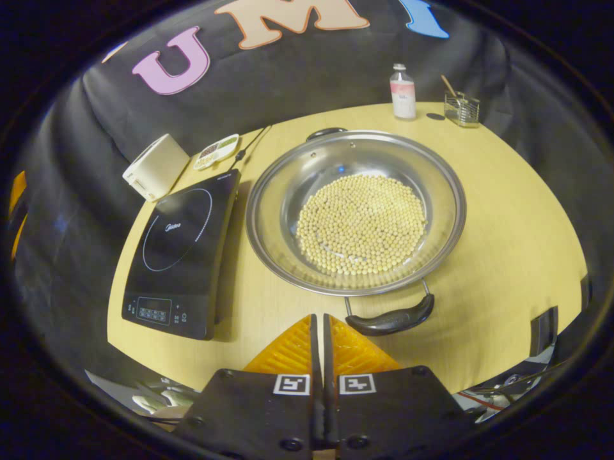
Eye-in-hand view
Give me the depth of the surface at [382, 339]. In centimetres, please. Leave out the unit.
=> 19.6
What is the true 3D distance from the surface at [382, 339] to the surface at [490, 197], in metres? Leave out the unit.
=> 0.313
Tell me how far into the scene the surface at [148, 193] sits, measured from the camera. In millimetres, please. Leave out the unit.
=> 519
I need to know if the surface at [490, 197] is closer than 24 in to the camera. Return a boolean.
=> True
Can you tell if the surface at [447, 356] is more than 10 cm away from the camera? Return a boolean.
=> True
